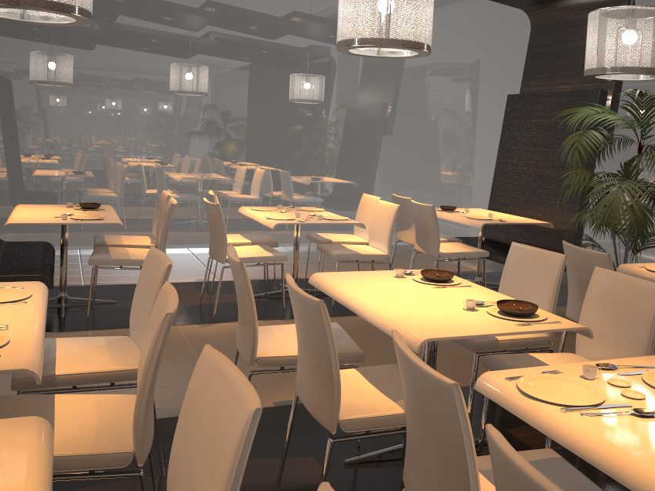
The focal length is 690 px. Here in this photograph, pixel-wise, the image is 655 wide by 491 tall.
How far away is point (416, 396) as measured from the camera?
1834 mm

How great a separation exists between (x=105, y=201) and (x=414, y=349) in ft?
19.2

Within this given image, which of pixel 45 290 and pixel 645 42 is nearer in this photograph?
pixel 45 290

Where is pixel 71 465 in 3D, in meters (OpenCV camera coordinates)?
(-0.74, 0.63, 2.08)

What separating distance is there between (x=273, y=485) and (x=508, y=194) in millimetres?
5021

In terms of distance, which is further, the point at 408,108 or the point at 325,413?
the point at 408,108

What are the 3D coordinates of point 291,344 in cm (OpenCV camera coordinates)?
(-16, 45, 319)

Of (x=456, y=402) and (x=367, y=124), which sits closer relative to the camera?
(x=456, y=402)

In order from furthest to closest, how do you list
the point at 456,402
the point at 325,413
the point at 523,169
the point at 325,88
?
the point at 325,88, the point at 523,169, the point at 325,413, the point at 456,402

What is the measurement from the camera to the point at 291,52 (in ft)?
26.3

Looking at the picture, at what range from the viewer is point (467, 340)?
3394 millimetres

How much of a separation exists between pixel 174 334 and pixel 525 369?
3.14 metres

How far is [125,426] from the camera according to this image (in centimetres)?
228

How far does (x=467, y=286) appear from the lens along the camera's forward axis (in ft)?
11.0

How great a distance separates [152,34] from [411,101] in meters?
3.32

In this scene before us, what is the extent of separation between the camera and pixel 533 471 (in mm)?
1217

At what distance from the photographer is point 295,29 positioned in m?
8.00

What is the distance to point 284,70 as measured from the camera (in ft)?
26.4

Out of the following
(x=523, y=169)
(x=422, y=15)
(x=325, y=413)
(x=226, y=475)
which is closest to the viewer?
(x=226, y=475)

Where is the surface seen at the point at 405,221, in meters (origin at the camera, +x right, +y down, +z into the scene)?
(0.76, -0.24, 6.71)

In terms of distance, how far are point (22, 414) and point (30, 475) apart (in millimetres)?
983

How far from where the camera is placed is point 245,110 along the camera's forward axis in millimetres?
7957

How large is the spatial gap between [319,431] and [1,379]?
1.82 meters
